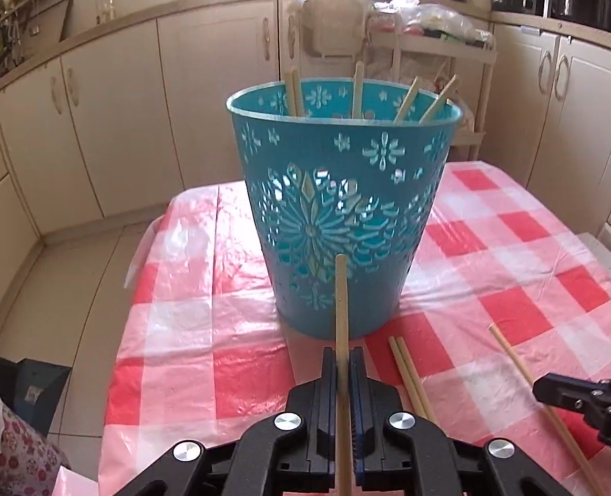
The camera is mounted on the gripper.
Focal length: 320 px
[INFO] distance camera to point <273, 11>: 0.791 metres.
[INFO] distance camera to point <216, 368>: 0.211 metres.
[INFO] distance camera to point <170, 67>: 0.844 metres.
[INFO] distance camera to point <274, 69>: 0.912 metres.
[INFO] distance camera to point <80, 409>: 0.579 metres.
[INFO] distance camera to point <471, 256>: 0.294 metres.
